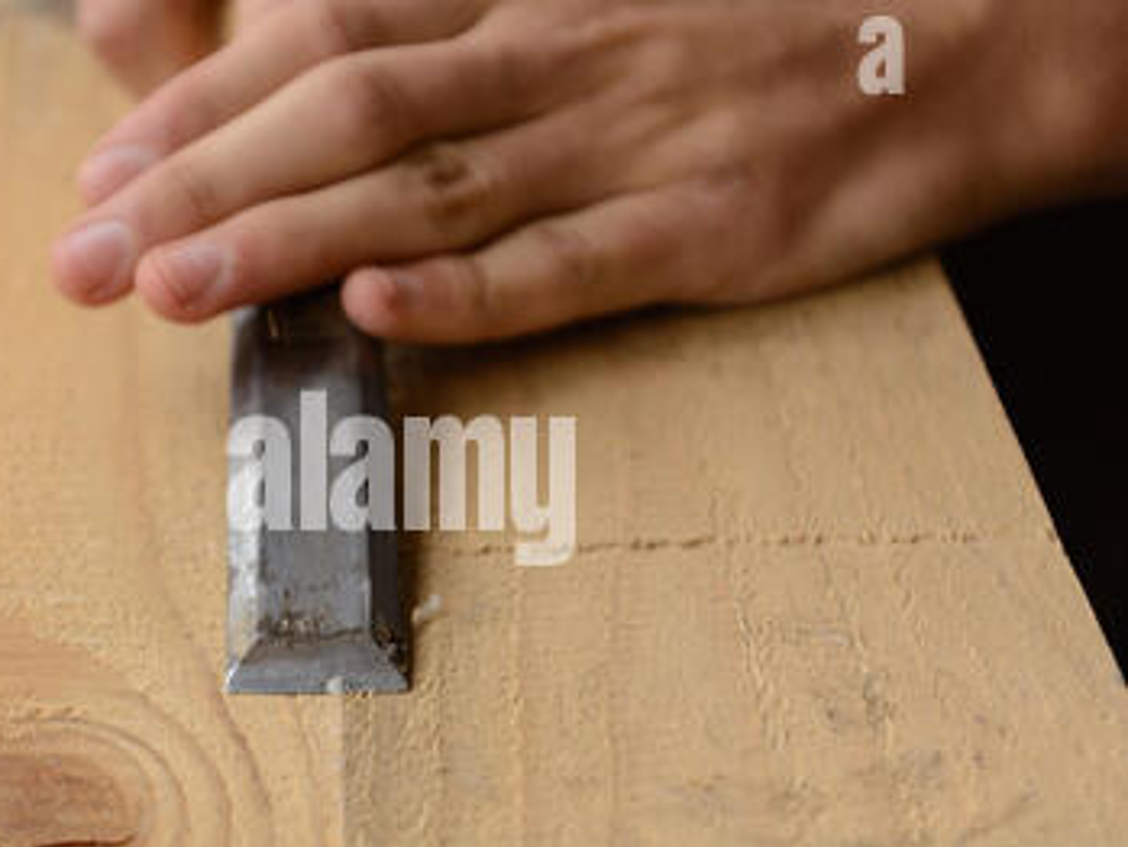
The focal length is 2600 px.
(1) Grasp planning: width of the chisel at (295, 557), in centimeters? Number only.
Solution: 2.9
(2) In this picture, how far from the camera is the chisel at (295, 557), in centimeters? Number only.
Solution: 46.6
